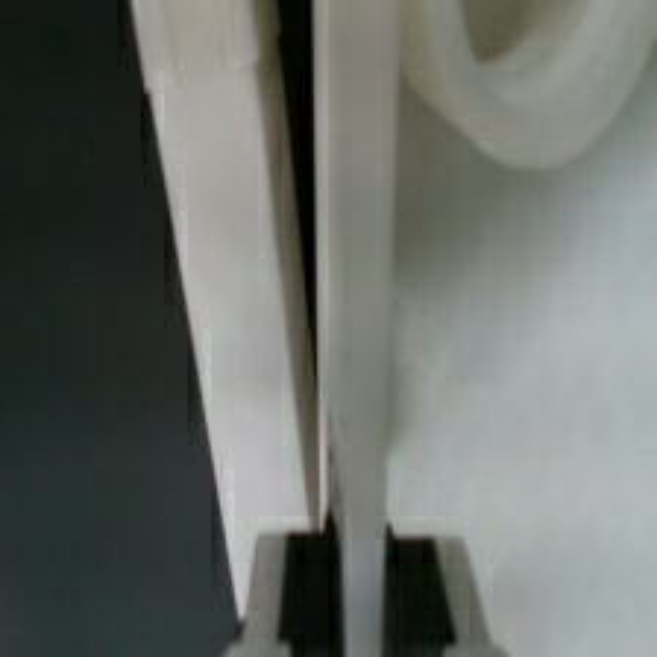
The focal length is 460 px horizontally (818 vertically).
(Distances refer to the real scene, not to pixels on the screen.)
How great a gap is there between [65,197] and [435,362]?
9.6 cm

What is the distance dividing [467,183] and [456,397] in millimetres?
26

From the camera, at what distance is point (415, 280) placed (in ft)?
0.302

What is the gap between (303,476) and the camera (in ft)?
0.352

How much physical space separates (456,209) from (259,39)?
0.041 m

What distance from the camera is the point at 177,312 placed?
12.6cm

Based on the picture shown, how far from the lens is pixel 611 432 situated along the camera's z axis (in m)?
0.098

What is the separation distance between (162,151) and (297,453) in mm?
46

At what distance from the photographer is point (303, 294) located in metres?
0.102

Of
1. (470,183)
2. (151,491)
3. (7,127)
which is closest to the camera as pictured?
(470,183)

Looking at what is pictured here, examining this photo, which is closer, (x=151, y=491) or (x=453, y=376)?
(x=453, y=376)

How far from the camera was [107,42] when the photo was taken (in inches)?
4.38

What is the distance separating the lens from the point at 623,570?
107 mm

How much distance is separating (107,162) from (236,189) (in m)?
0.047

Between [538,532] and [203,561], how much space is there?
0.097 m

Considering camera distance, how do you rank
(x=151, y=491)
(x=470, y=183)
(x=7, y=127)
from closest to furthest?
(x=470, y=183), (x=7, y=127), (x=151, y=491)

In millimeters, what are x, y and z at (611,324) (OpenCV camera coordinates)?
(56, 0, 93)

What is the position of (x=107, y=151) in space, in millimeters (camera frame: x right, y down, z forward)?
(-57, -24, 117)

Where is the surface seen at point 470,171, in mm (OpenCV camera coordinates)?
(26, -16, 87)

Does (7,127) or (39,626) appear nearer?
(7,127)

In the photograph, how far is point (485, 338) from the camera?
95mm

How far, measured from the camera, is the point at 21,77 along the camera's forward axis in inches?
4.48

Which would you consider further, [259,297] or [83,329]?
[83,329]
